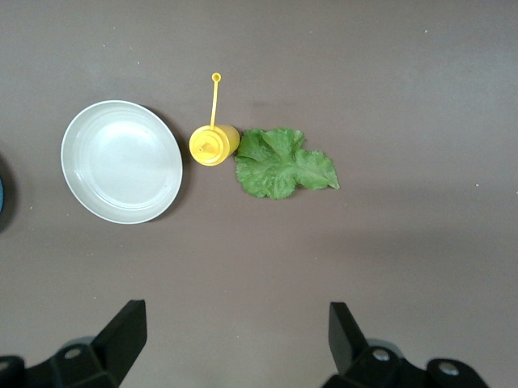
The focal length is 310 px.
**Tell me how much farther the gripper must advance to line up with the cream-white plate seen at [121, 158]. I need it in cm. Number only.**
36

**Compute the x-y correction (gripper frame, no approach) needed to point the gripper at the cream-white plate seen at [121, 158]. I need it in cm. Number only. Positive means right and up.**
-21, 8

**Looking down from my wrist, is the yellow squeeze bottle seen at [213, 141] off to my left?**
yes

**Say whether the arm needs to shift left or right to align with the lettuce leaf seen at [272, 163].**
right

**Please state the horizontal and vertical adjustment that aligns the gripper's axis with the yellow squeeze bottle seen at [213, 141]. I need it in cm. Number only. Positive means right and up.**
-4, 10

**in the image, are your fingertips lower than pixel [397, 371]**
no

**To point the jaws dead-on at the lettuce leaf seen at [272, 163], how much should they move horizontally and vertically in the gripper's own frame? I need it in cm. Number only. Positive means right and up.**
3, 7

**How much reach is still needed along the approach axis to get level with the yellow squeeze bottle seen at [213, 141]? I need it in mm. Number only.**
202

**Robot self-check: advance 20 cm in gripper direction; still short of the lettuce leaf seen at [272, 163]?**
yes

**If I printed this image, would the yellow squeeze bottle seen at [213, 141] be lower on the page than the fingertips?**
no

